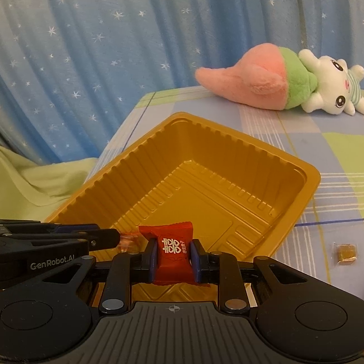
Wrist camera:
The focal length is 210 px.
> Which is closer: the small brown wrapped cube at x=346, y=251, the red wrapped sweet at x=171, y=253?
Should be the red wrapped sweet.
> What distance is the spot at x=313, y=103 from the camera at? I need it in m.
Somewhere near 0.317 metres.
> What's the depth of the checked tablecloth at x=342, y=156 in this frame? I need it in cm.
25.8 centimetres or so.
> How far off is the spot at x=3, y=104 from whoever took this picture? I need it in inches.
Close to 26.3 inches.
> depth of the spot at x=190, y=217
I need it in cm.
It's about 25.2 centimetres away.
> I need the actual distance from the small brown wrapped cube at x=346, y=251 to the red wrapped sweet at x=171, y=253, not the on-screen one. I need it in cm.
Looks like 19.2 centimetres.
